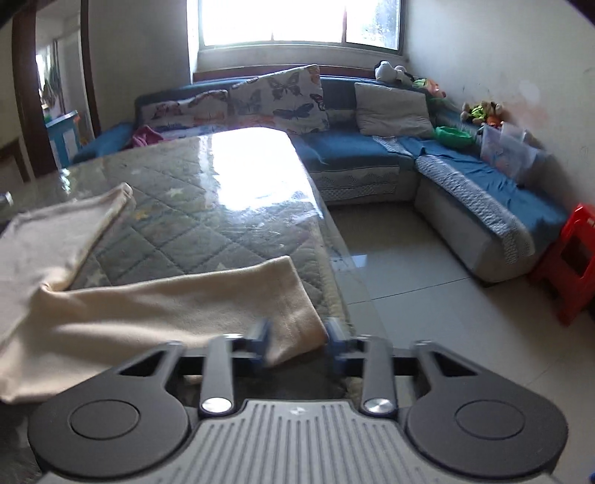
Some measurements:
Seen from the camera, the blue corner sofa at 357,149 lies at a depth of 56 in.
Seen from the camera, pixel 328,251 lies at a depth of 9 in.
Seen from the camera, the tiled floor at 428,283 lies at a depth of 44 in.
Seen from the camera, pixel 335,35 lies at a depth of 81 in.
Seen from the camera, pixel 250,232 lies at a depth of 10 in.
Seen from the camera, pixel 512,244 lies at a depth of 34 in.
